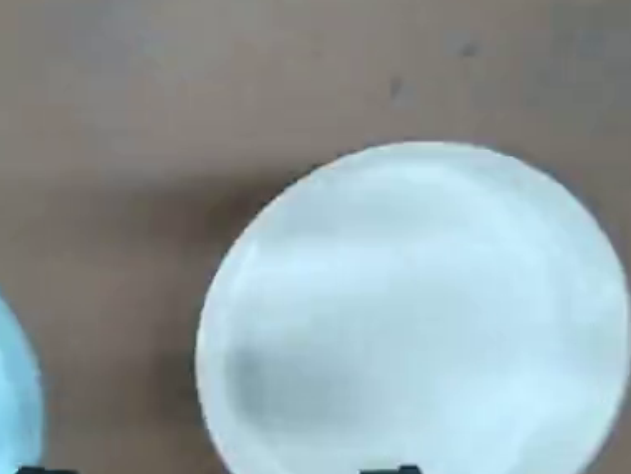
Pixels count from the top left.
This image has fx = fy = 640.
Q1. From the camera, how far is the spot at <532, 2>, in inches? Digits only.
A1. 10.7

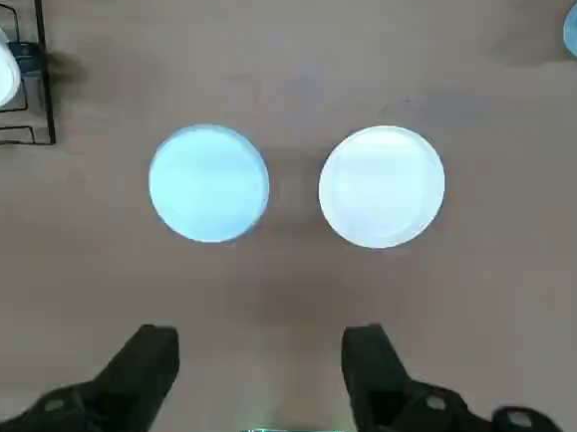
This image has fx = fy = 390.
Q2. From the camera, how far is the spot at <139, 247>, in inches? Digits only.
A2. 24.2

